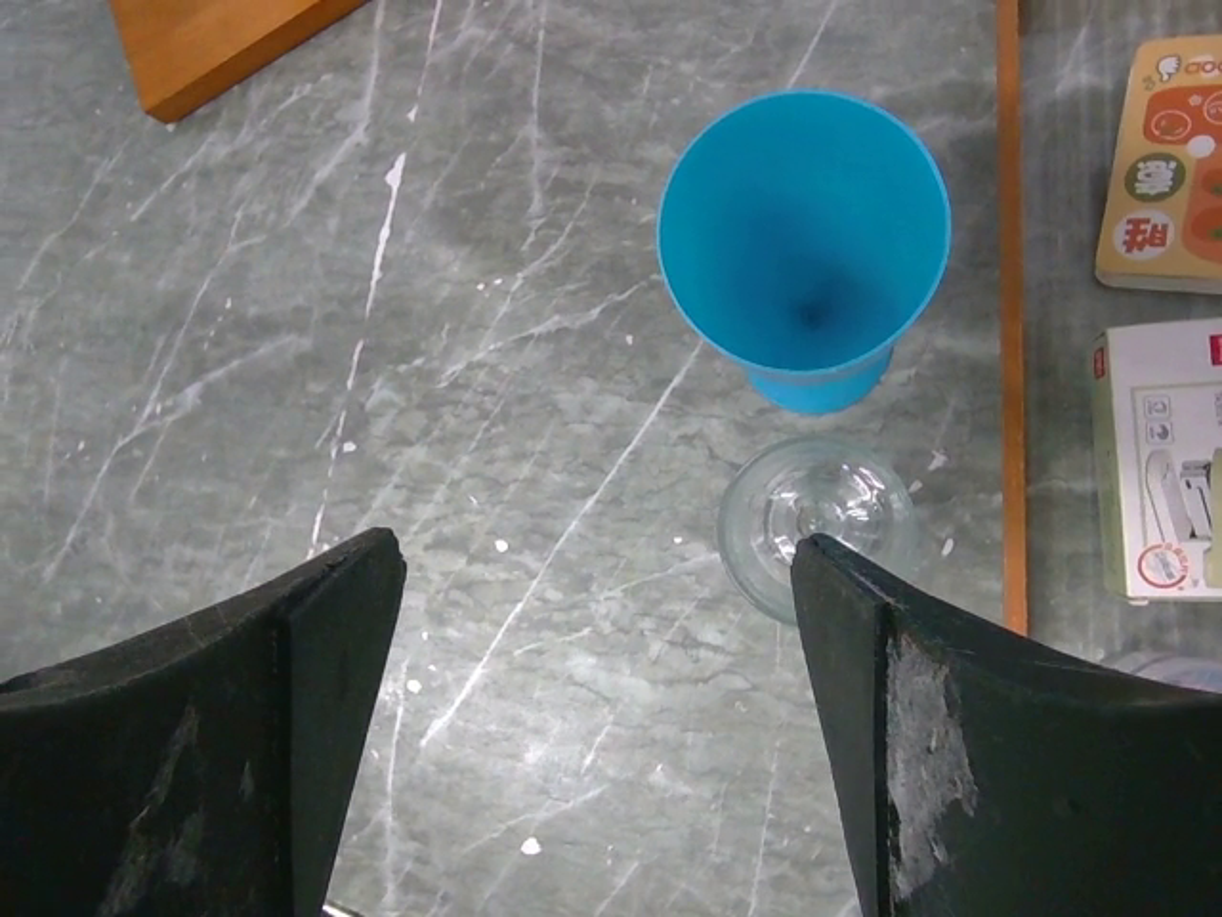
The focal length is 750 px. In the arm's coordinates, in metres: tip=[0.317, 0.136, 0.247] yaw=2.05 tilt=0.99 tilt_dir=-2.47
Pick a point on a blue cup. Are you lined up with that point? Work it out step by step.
Blue cup: pixel (804, 220)
Going straight down, the gripper lands at: (750, 522)
Error right in the picture ≈ 0.033 m
Error up in the picture ≈ 0.115 m
Picture right, in the arm's axes = (cos(yaw), sin(yaw)) = (cos(2.05), sin(2.05)) = (-0.461, 0.887)
Picture up, in the arm's axes = (-sin(yaw), cos(yaw)) = (-0.887, -0.461)
Move = error right × picture right + error up × picture up = 0.033 × (-0.461, 0.887) + 0.115 × (-0.887, -0.461) = (-0.117, -0.024) m
New position = tip + move = (0.317, 0.136) + (-0.117, -0.024) = (0.200, 0.112) m
Length of the move = √((-0.117)² + (-0.024)²) = 0.119 m
Lined up (within 0.02 m)? 0.119 ≥ 0.02, so no
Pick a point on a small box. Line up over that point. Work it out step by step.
Small box: pixel (1156, 371)
Going straight down, the gripper lands at: (750, 522)
Error right in the picture ≈ 0.168 m
Error up in the picture ≈ 0.063 m
Picture right, in the arm's axes = (cos(yaw), sin(yaw)) = (cos(2.05), sin(2.05)) = (-0.461, 0.887)
Picture up, in the arm's axes = (-sin(yaw), cos(yaw)) = (-0.887, -0.461)
Move = error right × picture right + error up × picture up = 0.168 × (-0.461, 0.887) + 0.063 × (-0.887, -0.461) = (-0.133, 0.120) m
New position = tip + move = (0.317, 0.136) + (-0.133, 0.120) = (0.184, 0.256) m
Length of the move = √((-0.133)² + 0.120²) = 0.179 m
Lined up already (within 0.02 m)? 0.179 ≥ 0.02, so no
